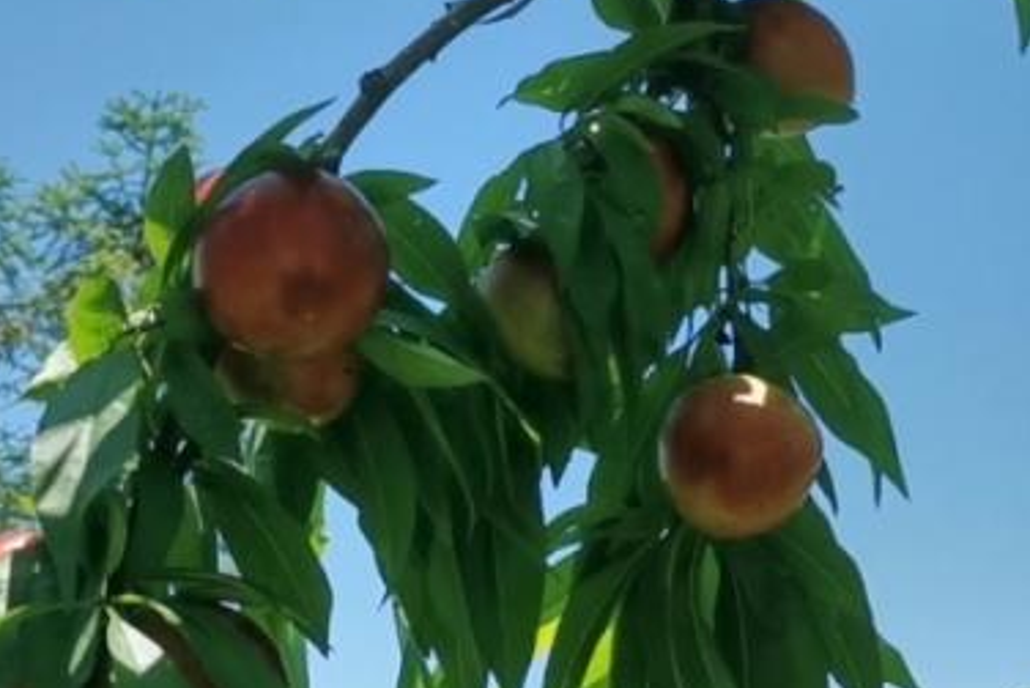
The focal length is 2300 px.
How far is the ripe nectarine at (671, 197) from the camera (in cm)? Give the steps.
Opposite edges: (667, 140), (671, 254)
True size: about 3.6 cm
Apparent size = sqrt((671 - 667)^2 + (254 - 140)^2) = 114 px
Depth = focal length * true size / apparent size = 2300 * 3.6 / 114 = 72.6 cm
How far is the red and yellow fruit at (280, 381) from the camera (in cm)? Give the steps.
Opposite edges: (217, 371), (359, 374)
True size: about 4.1 cm
Apparent size = sqrt((359 - 217)^2 + (374 - 371)^2) = 142 px
Depth = focal length * true size / apparent size = 2300 * 4.1 / 142 = 66.4 cm
